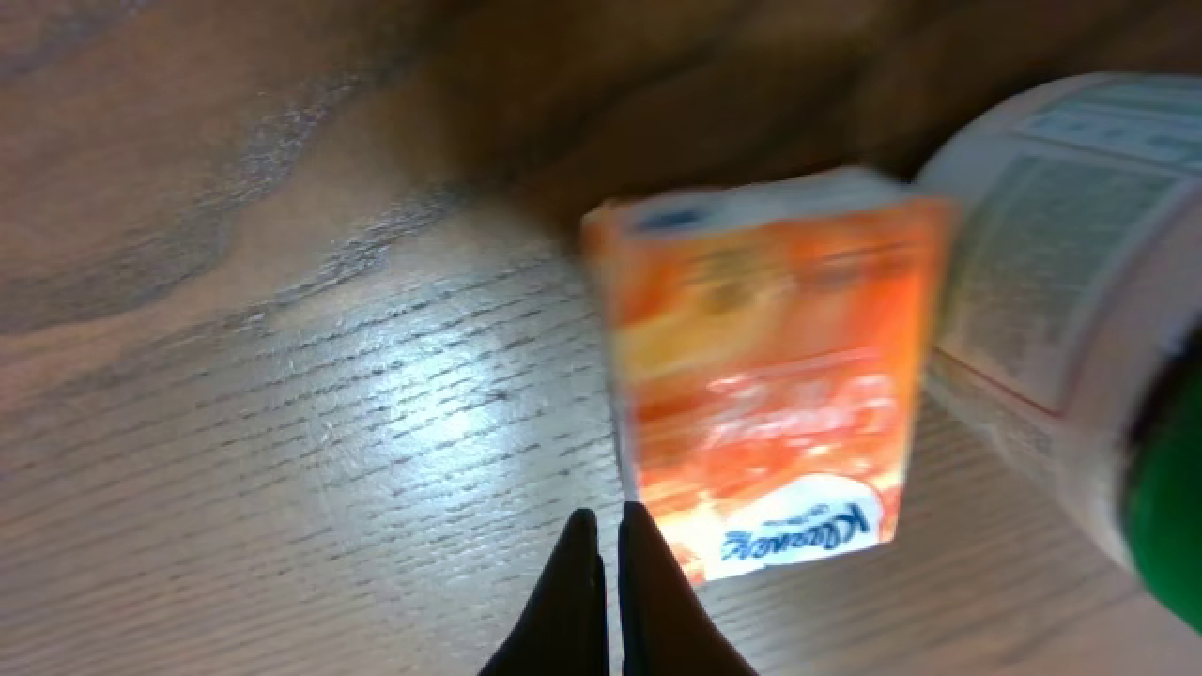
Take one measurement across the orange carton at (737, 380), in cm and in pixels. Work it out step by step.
Physical size ~ 4.9 cm
Edges: (616, 401), (927, 348)
Size in pixels = sqrt((927 - 616)**2 + (401 - 348)**2) = 315 px
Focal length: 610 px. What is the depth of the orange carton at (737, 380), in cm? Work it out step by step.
Distance from the camera = focal length * physical size / size in pixels = 610 * 4.9 / 315 = 9.5 cm
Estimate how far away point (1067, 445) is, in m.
0.08
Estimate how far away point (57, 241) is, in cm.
10.5
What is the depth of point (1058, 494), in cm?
8.5
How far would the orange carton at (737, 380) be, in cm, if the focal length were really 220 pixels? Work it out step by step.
Distance from the camera = focal length * physical size / size in pixels = 220 * 4.9 / 315 = 3.4 cm
